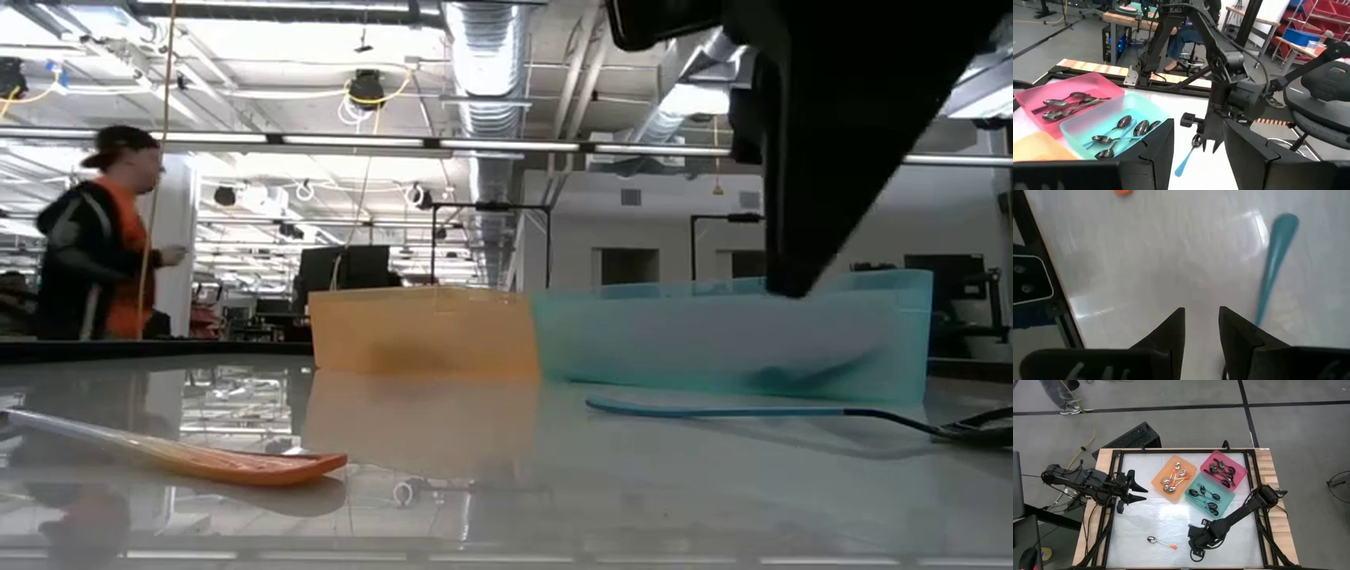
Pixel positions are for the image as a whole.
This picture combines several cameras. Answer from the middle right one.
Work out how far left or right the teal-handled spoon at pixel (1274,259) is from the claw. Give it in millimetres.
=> 66 mm to the right
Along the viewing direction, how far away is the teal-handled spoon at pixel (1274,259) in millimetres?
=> 147 mm
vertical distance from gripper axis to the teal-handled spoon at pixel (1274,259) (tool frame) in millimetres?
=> 26 mm up
